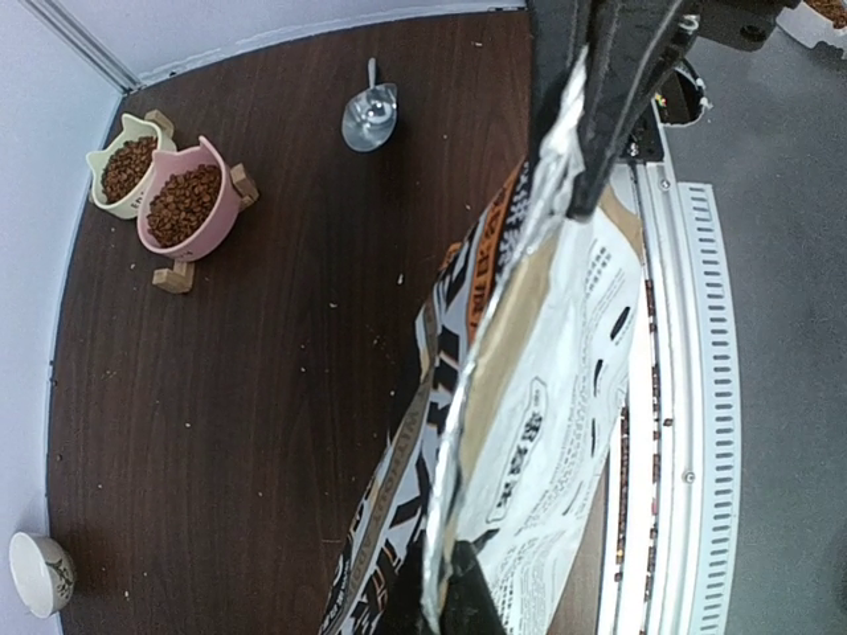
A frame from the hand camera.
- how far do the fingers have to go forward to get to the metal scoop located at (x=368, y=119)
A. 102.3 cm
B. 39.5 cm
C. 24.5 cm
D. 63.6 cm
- B. 39.5 cm
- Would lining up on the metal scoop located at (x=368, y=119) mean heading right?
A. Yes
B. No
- B. No
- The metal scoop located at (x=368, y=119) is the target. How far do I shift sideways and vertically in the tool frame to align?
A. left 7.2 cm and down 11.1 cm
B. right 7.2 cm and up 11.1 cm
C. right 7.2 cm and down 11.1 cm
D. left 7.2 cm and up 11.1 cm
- D. left 7.2 cm and up 11.1 cm
